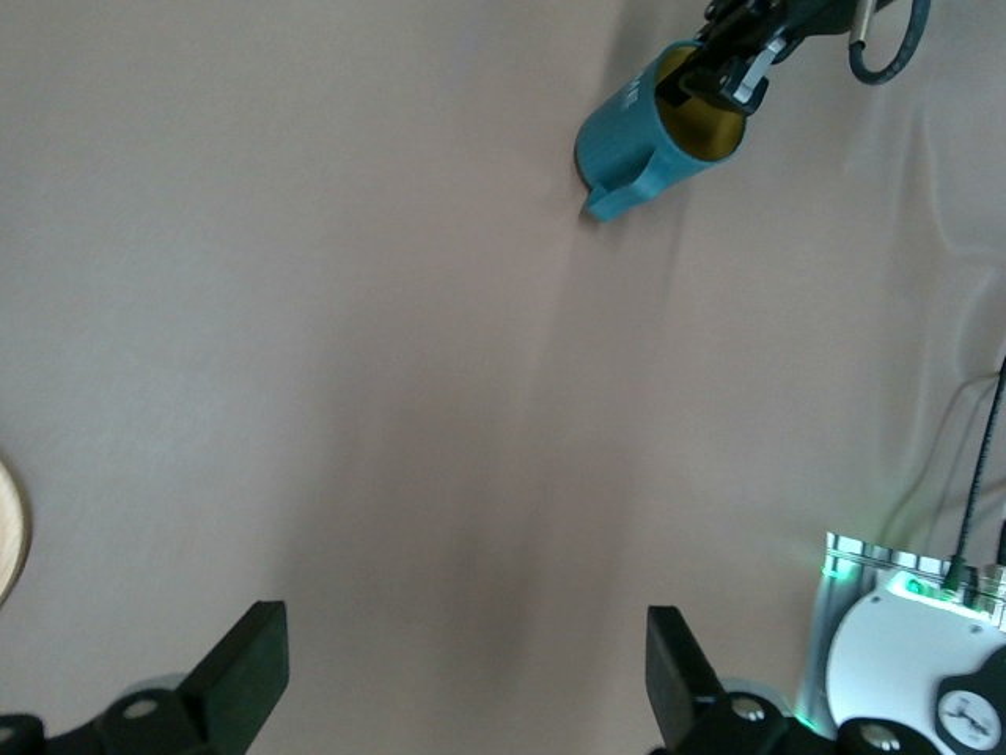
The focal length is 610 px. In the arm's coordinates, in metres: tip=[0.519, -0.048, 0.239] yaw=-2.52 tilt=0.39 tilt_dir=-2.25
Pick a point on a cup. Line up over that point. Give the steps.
Cup: at (640, 145)
Where the gripper would land: (354, 490)
Gap right in the picture ≈ 0.177 m
Gap up in the picture ≈ 0.219 m
Picture right, in the arm's axes = (cos(yaw), sin(yaw)) = (cos(-2.52), sin(-2.52)) = (-0.813, -0.582)
Picture up, in the arm's axes = (-sin(yaw), cos(yaw)) = (0.582, -0.813)
Move = gap right × picture right + gap up × picture up = 0.177 × (-0.813, -0.582) + 0.219 × (0.582, -0.813) = (-0.016, -0.281) m
Goal = tip + move = (0.519, -0.048) + (-0.016, -0.281) = (0.503, -0.329) m
Distance to move = √((-0.016)² + (-0.281)²) = 0.281 m
Lined up to begin with (within 0.02 m)? 0.281 ≥ 0.02, so no
